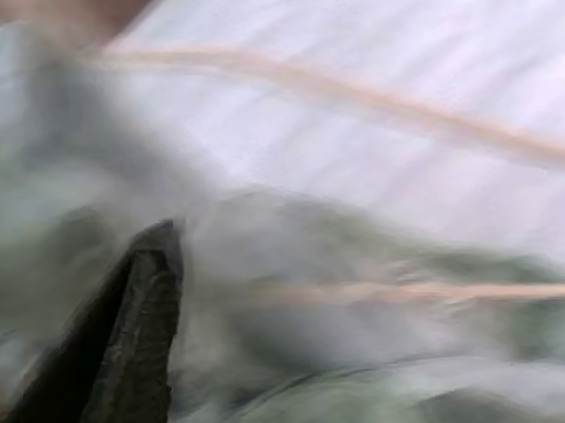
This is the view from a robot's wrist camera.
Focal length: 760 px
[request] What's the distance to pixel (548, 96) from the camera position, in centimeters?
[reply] 48.8 cm.
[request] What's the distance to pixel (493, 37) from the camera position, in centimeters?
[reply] 54.6 cm.
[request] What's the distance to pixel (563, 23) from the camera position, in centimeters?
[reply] 51.3 cm.
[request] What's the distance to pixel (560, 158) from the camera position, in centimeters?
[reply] 45.5 cm.
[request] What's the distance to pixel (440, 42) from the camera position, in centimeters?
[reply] 57.4 cm.
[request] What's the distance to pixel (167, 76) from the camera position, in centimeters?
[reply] 79.7 cm.
